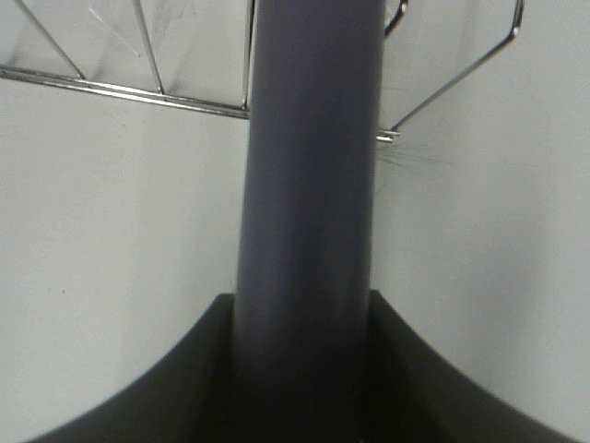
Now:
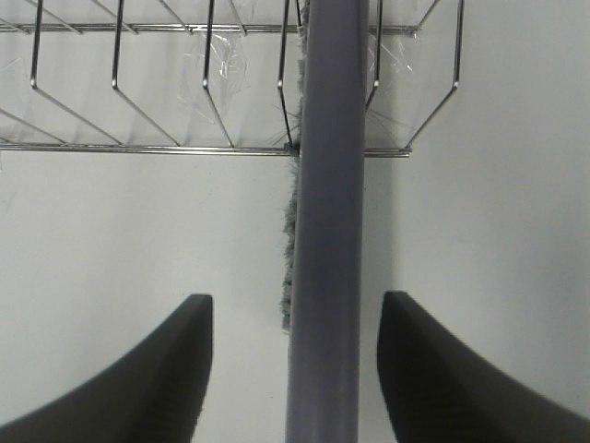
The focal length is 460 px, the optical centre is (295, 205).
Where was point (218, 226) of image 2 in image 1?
[129, 200]
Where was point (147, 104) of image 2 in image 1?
[44, 14]
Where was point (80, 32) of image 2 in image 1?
out of view
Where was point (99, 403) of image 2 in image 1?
on the gripper
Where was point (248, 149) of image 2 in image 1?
[184, 100]
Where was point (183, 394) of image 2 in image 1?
on the gripper
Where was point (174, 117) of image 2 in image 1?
[82, 38]
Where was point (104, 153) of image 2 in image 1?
out of view
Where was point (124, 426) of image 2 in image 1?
on the gripper
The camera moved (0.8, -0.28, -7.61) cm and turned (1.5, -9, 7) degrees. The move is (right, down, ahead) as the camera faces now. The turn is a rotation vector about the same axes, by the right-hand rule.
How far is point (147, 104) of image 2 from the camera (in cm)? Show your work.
In image 1: (44, 14)
Lens distortion: small
Without the rotation = (44, 14) rotated by (-1.5, 9, -7) degrees = (114, 66)
Shift in y = 66 - 104 = -38 px
Pixels from centre = 66 - 205 = -139 px
Depth = (focal length * move down - pixels from centre * move ahead) / shift = (460 * (-0.28) - (-139) * (-7.61)) / (-38) = (-128.8 - 1057.79) / (-38) = -1186.59 / (-38) = 31.2 cm
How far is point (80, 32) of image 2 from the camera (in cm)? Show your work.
In image 1: out of view, so can't triangulate
Depth ~ 31.6 cm
